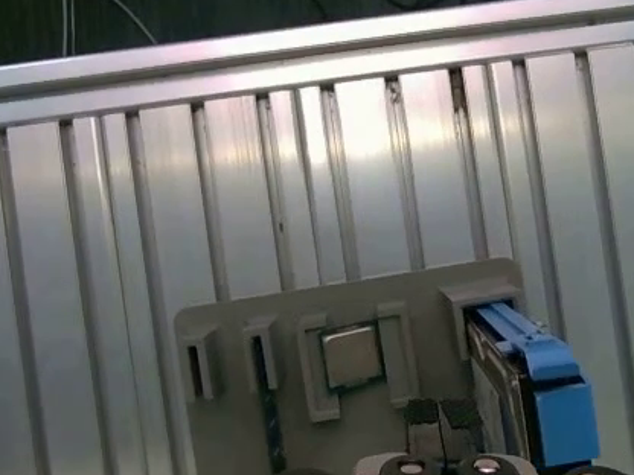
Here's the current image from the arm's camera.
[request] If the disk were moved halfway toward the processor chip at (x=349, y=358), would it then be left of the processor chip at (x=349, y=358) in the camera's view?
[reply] no
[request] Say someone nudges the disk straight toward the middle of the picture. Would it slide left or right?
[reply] left
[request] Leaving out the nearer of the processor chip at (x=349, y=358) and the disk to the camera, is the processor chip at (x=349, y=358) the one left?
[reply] yes
